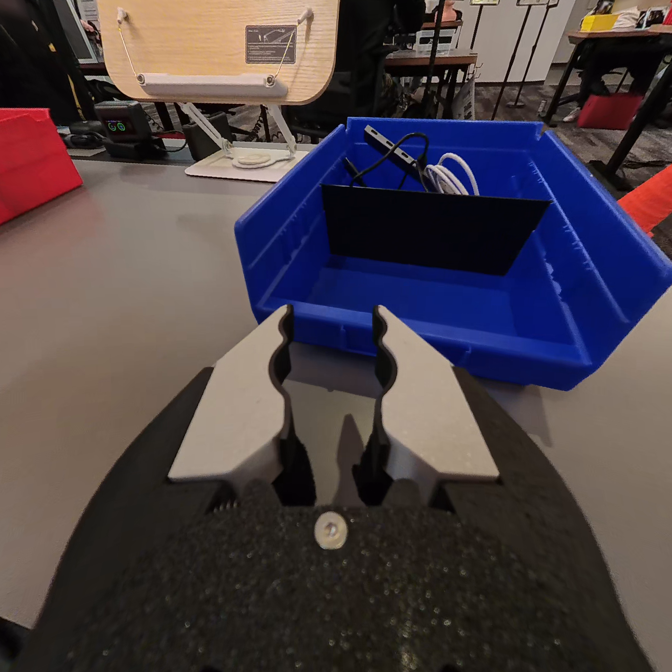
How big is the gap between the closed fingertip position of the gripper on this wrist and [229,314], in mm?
149

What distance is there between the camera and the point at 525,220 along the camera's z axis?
0.238 m

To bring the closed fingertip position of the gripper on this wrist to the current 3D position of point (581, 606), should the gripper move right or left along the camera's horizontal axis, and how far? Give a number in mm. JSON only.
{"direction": "right", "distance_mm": 39}

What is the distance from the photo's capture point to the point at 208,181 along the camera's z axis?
0.493 m

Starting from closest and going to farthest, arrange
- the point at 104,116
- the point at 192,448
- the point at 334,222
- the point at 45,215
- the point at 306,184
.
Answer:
the point at 192,448, the point at 306,184, the point at 334,222, the point at 45,215, the point at 104,116

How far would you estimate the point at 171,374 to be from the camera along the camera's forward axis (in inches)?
8.57

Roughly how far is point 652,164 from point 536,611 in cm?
359.5

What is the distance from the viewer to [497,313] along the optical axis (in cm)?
24.9

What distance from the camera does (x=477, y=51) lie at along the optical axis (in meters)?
4.556

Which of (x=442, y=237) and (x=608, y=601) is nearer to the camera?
(x=608, y=601)

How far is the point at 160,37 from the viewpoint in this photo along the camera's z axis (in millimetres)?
390

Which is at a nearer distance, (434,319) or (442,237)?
(434,319)

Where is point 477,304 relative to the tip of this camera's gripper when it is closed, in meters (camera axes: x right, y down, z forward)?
(0.130, -0.013, 0.105)

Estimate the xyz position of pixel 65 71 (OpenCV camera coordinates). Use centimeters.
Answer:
(-101.7, -99.4, 106.2)

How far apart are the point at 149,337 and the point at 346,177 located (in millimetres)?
272

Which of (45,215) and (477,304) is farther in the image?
(45,215)

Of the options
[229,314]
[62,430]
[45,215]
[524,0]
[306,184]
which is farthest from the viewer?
[524,0]

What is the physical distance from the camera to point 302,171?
229 mm

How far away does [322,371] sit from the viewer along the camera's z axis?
0.710 ft

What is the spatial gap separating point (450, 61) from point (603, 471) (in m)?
2.274

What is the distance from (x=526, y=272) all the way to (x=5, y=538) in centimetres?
38.6

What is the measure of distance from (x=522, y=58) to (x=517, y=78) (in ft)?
0.858

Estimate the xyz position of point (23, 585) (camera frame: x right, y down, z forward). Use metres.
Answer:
(-0.151, 0.120, 0.136)

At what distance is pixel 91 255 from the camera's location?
33.7 cm

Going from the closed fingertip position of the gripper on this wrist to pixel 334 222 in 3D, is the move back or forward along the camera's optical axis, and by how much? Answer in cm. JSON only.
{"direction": "forward", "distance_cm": 13.2}

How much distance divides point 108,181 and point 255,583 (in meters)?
0.684

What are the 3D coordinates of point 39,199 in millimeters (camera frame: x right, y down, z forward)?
(-455, -210, 433)
